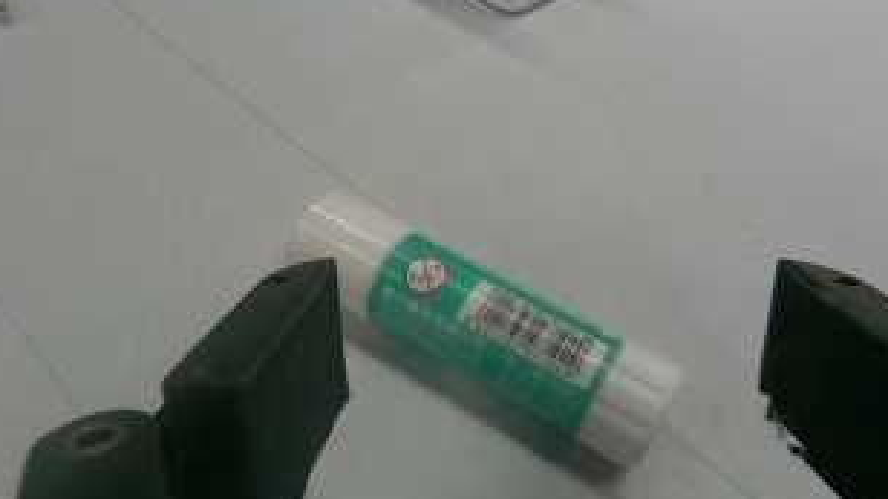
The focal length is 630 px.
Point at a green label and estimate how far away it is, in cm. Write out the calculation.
Pixel: (445, 304)
Edge pixels: (382, 271), (598, 387)
Size in the image = √((598 − 382)² + (387 − 271)²) = 245 px
True size ≈ 5.5 cm
Distance = focal length × true size / size in the image = 630 × 5.5 / 245 = 14.1 cm
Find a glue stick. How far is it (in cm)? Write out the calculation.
Pixel: (580, 376)
Edge pixels: (297, 226), (658, 420)
Size in the image = √((658 − 297)² + (420 − 226)²) = 410 px
True size ≈ 9.5 cm
Distance = focal length × true size / size in the image = 630 × 9.5 / 410 = 14.6 cm
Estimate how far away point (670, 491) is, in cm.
14.3
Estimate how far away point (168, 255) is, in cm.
17.5
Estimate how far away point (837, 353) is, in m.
0.08
